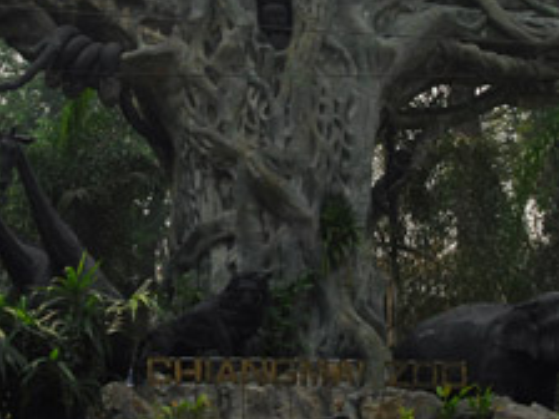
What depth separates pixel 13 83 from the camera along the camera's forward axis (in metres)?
16.9

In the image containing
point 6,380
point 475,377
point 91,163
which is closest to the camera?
point 6,380

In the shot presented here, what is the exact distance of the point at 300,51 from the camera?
60.9 ft

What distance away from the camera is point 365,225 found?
61.0ft

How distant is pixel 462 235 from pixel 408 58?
6.55 meters

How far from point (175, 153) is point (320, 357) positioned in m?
3.19

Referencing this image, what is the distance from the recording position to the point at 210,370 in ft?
48.7

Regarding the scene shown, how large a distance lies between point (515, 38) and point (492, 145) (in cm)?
641

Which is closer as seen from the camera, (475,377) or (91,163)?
(475,377)

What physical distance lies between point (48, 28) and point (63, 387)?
624cm

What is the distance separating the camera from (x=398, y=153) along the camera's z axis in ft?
67.6

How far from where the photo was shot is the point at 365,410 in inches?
583

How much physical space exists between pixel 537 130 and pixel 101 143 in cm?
890

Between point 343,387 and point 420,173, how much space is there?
789 centimetres

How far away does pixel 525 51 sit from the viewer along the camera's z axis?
1954 cm

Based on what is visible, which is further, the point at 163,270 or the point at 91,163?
the point at 91,163

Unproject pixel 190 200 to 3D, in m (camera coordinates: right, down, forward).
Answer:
(-1.10, -0.11, 18.34)

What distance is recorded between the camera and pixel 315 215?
18.2m

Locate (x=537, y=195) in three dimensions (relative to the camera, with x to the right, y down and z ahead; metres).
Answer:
(4.86, -0.26, 27.91)

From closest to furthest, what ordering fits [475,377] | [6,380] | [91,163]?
[6,380], [475,377], [91,163]

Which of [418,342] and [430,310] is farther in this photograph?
[430,310]

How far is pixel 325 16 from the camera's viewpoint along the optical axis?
18.7 m

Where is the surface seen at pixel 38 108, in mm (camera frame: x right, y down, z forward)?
(-5676, -2382, 34750)
